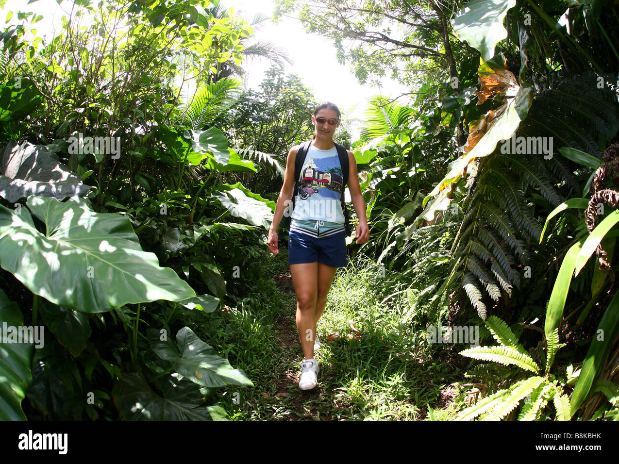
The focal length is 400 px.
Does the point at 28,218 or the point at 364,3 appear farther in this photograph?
the point at 364,3

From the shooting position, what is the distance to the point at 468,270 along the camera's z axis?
2.48 metres

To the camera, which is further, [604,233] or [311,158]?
[311,158]

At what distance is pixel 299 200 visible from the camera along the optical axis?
8.92 ft

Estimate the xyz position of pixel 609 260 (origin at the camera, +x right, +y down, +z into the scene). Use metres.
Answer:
(1.30, 0.12, 1.73)

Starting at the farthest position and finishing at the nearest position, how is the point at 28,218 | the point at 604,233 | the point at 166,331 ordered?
1. the point at 166,331
2. the point at 28,218
3. the point at 604,233

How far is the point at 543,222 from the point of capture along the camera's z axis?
105 inches

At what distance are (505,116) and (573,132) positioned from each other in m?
0.51

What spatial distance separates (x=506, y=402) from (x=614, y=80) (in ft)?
6.43

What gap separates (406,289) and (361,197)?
1.33m

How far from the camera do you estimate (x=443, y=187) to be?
7.89 ft

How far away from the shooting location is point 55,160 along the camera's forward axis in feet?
7.55

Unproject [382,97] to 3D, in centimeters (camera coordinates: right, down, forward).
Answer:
(95, -176, 522)

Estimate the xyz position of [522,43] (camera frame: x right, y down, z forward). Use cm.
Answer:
(127, -113, 239)

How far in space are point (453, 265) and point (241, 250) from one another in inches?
90.3

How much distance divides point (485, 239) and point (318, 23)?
6.09m

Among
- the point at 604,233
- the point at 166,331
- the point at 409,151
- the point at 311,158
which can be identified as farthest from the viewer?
the point at 409,151

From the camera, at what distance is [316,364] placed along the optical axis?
2709 mm

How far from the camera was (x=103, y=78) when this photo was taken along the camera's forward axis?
131 inches

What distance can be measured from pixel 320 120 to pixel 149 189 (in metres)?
1.53

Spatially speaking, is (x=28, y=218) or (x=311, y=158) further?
(x=311, y=158)

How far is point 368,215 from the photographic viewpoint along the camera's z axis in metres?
4.97

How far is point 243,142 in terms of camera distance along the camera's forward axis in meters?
7.33
